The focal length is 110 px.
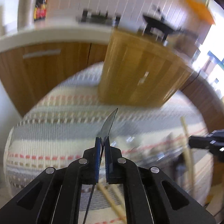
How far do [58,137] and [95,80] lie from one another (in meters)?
0.171

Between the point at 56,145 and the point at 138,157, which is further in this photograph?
the point at 138,157

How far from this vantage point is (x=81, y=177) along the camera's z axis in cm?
6.7

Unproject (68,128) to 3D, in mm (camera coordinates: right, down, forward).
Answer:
(-78, 30, 181)

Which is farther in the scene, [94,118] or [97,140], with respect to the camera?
[94,118]

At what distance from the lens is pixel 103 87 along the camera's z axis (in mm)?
199

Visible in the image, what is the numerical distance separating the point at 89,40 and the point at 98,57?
0.286 feet

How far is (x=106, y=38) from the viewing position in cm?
29.1

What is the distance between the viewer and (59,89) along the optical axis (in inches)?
8.74

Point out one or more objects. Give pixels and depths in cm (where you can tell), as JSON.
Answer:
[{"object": "clear plastic spoon", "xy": [108, 123]}, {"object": "striped woven cloth", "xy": [54, 127], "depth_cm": 17.3}, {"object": "yellow slotted basket", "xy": [139, 74], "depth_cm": 16.6}]

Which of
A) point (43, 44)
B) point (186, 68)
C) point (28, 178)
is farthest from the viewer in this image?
point (43, 44)

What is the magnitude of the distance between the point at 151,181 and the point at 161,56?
161 mm

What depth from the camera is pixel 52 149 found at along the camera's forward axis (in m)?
0.151

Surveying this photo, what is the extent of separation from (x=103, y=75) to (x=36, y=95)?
1.320ft

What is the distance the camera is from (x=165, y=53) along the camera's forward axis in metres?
0.129

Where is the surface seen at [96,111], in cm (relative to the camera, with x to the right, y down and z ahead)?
(-3.2, -0.1, 21.8)

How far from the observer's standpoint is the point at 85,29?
0.807ft

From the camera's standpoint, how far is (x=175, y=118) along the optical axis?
287 mm
